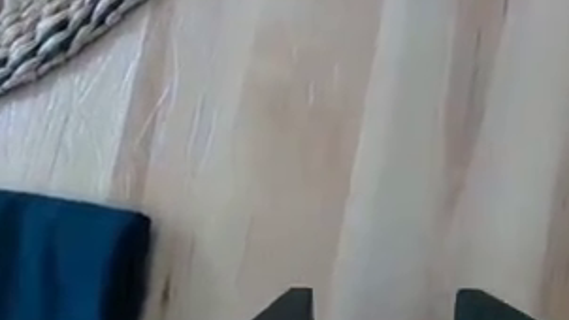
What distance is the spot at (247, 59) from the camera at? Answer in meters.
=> 0.217 meters.
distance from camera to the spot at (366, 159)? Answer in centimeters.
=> 19.3 centimeters.
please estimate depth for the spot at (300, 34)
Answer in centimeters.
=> 21.2 centimeters.
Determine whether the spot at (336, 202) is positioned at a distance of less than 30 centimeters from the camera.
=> Yes.
